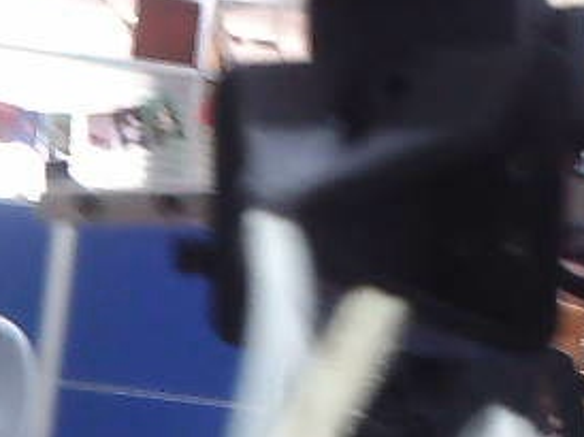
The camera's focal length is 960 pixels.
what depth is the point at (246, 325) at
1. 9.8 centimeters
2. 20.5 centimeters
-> 2.
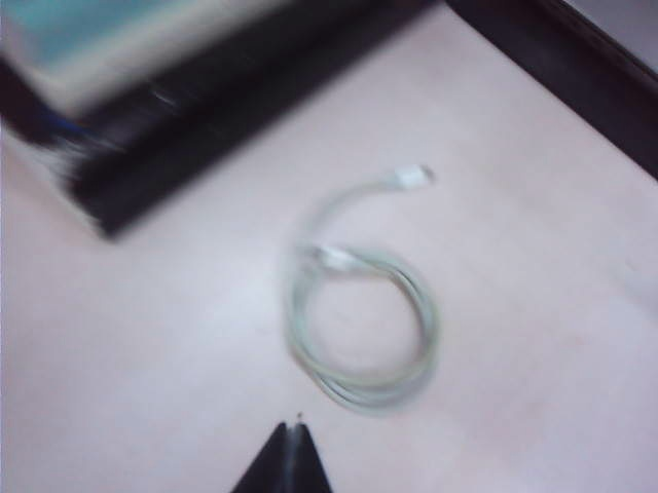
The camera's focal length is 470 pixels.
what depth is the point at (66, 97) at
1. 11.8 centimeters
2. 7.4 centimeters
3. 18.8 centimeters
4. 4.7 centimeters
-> 3.
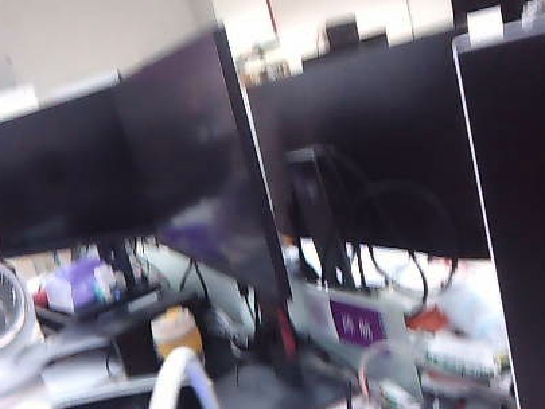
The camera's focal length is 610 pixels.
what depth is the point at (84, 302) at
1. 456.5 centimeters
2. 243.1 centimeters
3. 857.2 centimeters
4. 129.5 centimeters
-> 4.
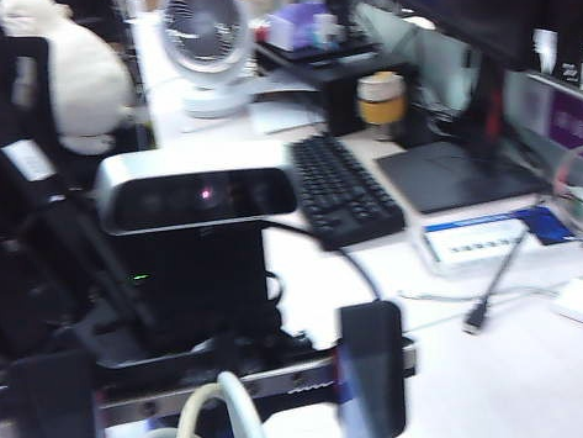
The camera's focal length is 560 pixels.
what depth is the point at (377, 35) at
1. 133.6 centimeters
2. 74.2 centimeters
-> 1.
